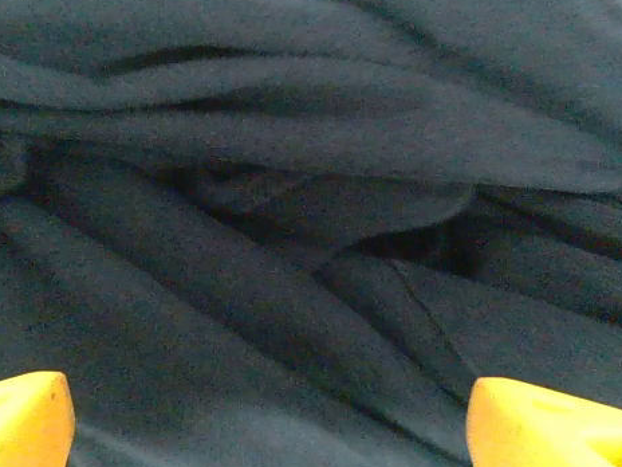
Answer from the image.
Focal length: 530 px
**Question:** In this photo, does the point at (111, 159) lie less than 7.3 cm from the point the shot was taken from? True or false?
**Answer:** False.

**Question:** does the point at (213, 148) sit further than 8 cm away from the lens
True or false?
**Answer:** True.

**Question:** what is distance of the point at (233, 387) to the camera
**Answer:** 13.4 cm.

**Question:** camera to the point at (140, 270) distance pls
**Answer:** 13.8 cm.

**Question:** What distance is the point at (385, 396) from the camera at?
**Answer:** 13.5 cm.

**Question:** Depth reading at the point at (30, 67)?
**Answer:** 12.6 cm.

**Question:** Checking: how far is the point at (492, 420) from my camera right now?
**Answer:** 8.8 cm.

